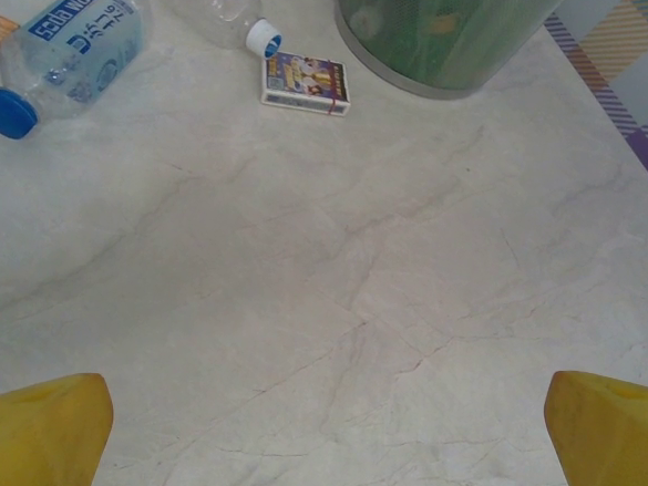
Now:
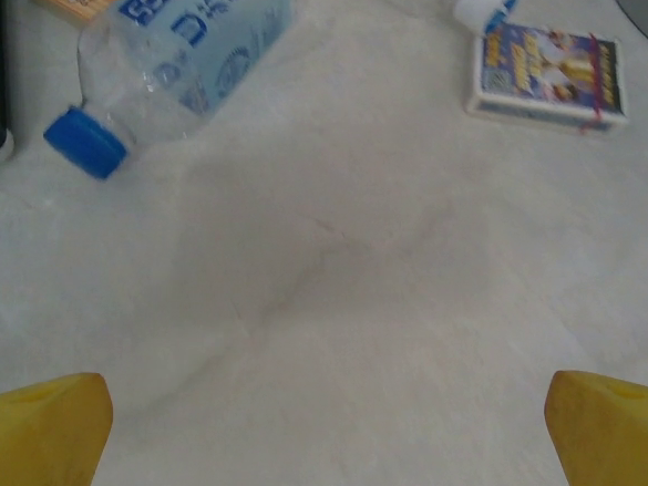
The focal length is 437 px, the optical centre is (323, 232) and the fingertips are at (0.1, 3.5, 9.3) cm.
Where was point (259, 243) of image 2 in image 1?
[134, 178]
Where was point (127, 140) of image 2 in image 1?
[39, 112]
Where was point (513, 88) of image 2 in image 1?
[285, 87]
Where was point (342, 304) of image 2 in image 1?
[193, 210]
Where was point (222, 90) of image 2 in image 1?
[100, 86]
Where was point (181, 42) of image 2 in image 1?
[74, 51]
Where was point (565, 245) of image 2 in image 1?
[324, 172]
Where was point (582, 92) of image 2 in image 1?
[325, 90]
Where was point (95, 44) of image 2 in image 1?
[14, 50]
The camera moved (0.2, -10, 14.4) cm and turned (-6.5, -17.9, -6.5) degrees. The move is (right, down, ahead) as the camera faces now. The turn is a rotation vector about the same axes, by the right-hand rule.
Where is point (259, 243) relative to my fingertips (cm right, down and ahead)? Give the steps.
Match in image 1: (134, 178)
Lens distortion: small
Corrected for the turn = (134, 178) rotated by (6.5, 17.9, 6.5) degrees = (288, 120)
Shift in y = 120 - 243 = -123 px
Pixels from centre = 120 - 232 = -112 px
Depth = (focal length * move down - pixels from centre * move ahead) / shift = (437 * (-10) - (-112) * 14.4) / (-123) = (-4370 - (-1612.8)) / (-123) = -2757.2 / (-123) = 22.4 cm
Right of the camera = (x - centre x) * depth / focal length = (259 - 323) * 22.4 / 437 = -3.3 cm
Down from the camera = (y - centre y) * depth / focal length = (243 - 232) * 22.4 / 437 = 0.6 cm
From the fingertips = (right, down, depth) - fingertips = (-3.3, 0.6, 22.4) - (0.1, 3.5, 9.3) = (-3.4, -2.9, 13.1) cm
Between the fingers? no
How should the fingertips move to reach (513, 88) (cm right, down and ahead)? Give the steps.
Match in image 1: (285, 87)
Lens distortion: small
Corrected for the turn = (285, 87) rotated by (6.5, 17.9, 6.5) degrees = (446, 29)
Shift in x = 446 - 513 = -67 px
Pixels from centre = 446 - 323 = 123 px
Depth = (focal length * move right - pixels from centre * move ahead) / shift = (437 * 0.2 - 123 * 14.4) / (-67) = (87.4 - 1771.2) / (-67) = -1683.8 / (-67) = 25.1 cm
Right of the camera ≈ 11.0 cm
Down from the camera ≈ -8.4 cm
From the fingertips = (right, down, depth) - fingertips = (11.0, -8.4, 25.1) - (0.1, 3.5, 9.3) = (10.9, -11.9, 15.8) cm
Between the fingers? no
